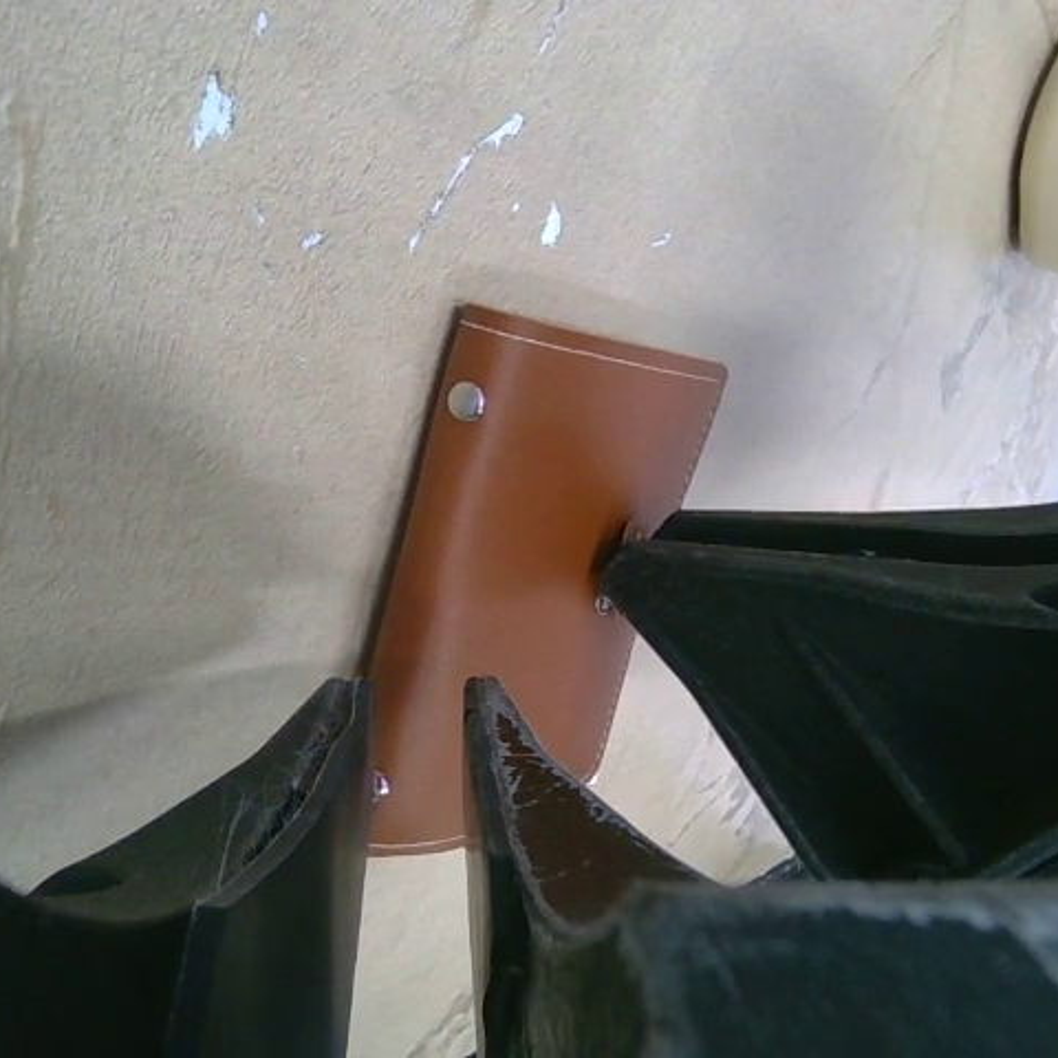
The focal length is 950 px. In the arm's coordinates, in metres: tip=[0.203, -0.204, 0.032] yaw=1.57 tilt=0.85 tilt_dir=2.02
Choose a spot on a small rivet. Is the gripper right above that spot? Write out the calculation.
Small rivet: at (461, 397)
Spot straight below the gripper: (308, 628)
Error right in the image: about 0.031 m
Error up in the image: about 0.036 m
Image right, in the arm's axes = (cos(yaw), sin(yaw)) = (cos(1.57), sin(1.57)) = (0.001, 1.000)
Image up, in the arm's axes = (-sin(yaw), cos(yaw)) = (-1.000, 0.001)
Move = error right * image right + error up * image up = 0.031 * (0.001, 1.000) + 0.036 * (-1.000, 0.001) = (-0.036, 0.031) m
Target = tip + move = (0.203, -0.204) + (-0.036, 0.031) = (0.167, -0.173) m
Length of the move = sqrt((-0.036)^2 + 0.031^2) = 0.048 m
Lined up (within 0.02 m)? 0.048 >= 0.02, so no
